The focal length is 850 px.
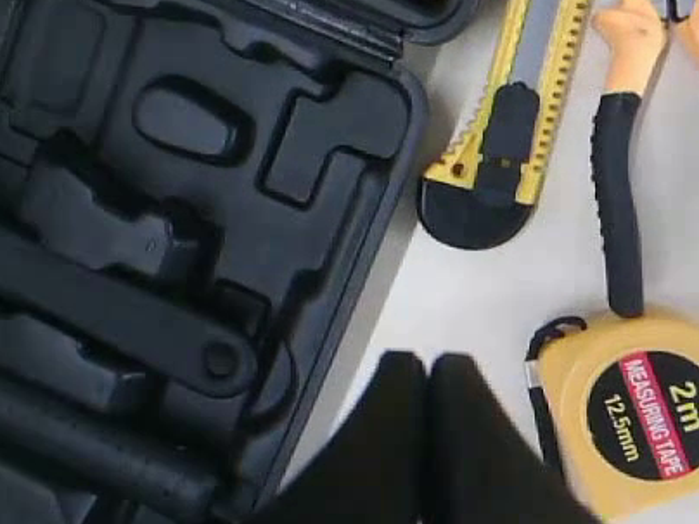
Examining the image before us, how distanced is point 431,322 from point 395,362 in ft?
0.58

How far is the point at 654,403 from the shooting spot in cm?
25.8

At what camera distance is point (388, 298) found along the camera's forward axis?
0.950 feet

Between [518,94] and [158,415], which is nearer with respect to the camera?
[518,94]

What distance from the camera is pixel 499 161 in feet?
0.86

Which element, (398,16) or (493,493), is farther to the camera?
(398,16)

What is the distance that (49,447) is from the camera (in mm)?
295

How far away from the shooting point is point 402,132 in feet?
0.89

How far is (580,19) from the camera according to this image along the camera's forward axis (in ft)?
0.84

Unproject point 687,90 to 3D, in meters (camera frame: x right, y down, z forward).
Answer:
(0.106, -0.053, 0.258)

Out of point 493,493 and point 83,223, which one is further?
point 83,223

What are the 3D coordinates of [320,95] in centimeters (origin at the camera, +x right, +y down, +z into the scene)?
(-0.9, -5.4, 27.5)

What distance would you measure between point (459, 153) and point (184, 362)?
11.1 cm

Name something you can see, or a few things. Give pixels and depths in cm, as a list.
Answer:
- knife [521,80]: 25.8 cm
- toolbox [116,168]: 29.0 cm
- tape measure [647,414]: 25.9 cm

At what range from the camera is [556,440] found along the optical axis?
283 millimetres

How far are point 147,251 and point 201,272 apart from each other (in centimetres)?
2.1

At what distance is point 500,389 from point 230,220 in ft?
0.35

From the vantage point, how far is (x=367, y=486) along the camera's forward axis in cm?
8.2
